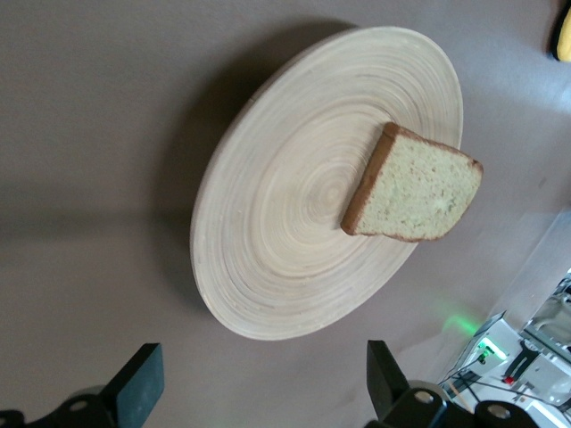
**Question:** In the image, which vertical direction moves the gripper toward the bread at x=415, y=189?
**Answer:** up

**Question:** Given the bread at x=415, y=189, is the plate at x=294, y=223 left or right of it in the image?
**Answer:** left

